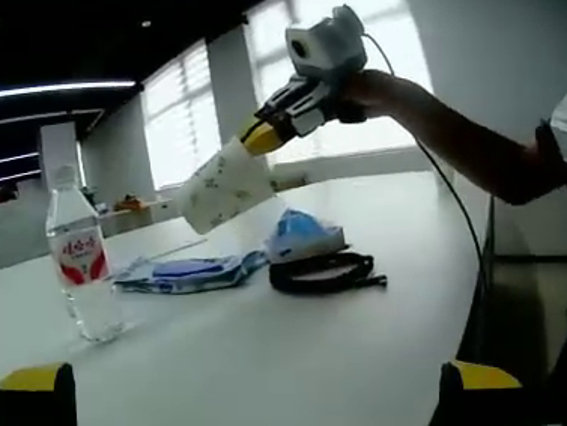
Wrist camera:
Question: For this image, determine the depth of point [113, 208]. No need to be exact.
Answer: Approx. 3.6 m

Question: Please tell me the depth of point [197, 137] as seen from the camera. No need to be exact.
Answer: Approx. 4.1 m

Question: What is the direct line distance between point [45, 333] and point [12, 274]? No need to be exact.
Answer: Approx. 0.6 m

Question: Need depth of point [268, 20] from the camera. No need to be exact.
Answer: Approx. 2.9 m

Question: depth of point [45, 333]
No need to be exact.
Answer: Approx. 0.3 m

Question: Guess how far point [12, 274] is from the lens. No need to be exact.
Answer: Approx. 0.6 m

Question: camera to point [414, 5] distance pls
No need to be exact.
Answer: Approx. 2.0 m

